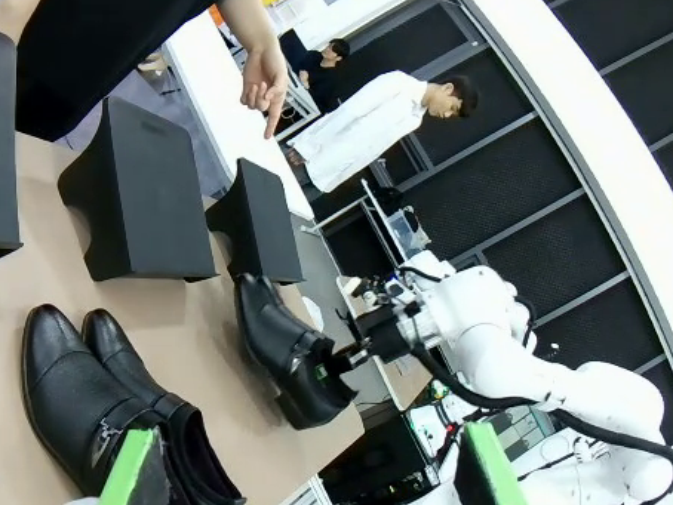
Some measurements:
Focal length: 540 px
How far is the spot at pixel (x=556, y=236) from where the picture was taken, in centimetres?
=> Its depth is about 443 cm.
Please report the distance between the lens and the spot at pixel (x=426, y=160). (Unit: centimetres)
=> I'd say 491 cm.
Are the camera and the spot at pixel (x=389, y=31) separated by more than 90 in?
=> yes
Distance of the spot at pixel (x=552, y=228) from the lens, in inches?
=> About 175 in from the camera.
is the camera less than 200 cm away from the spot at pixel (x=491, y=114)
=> no
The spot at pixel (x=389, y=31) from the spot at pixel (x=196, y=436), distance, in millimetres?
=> Around 4992 mm, point to point.
